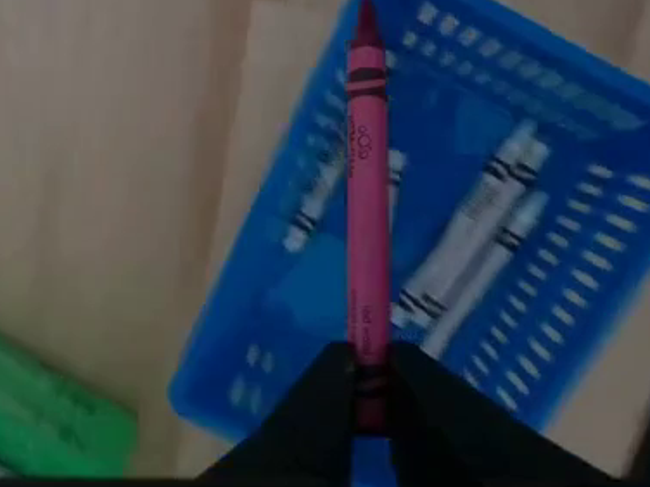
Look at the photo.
Q1. Could you work out the distance between the surface at x=531, y=102 and the surface at x=536, y=208, in centimeters? Digits only.
A1. 4.1

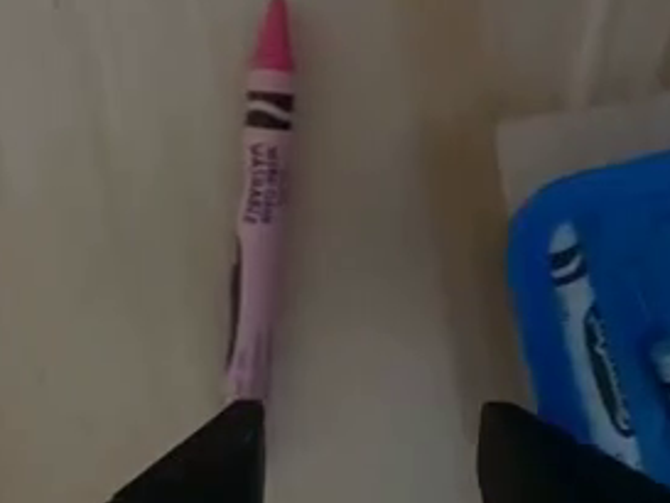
Q2. Could you work out the distance between the surface at x=609, y=60 and the surface at x=388, y=244, in centimeters? Digits only.
A2. 5.3

